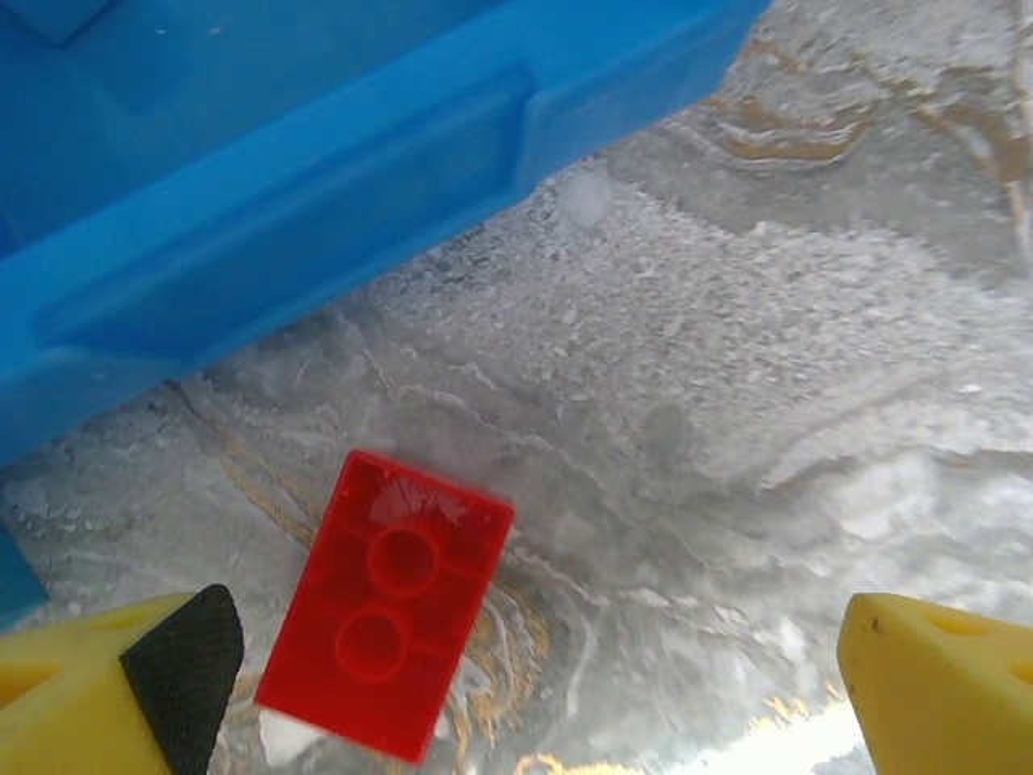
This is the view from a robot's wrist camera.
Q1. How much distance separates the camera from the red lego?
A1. Around 12.3 centimeters.

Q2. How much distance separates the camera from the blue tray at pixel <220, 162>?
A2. Around 8.2 centimeters.

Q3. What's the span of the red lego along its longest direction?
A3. Around 5.1 centimeters.

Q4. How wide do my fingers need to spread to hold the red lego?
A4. Around 3.4 centimeters.

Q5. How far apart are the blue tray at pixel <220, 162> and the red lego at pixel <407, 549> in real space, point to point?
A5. Around 7.5 centimeters.

